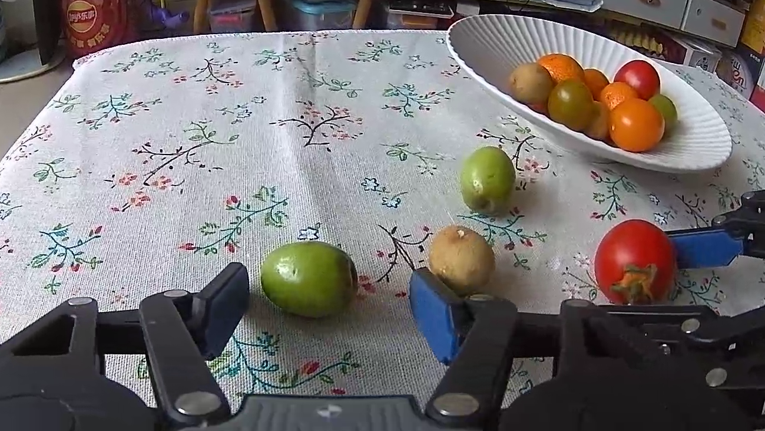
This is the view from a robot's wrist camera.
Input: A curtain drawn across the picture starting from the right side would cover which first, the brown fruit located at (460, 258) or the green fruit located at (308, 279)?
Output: the brown fruit
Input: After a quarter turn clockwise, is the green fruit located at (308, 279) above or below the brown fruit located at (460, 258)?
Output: above
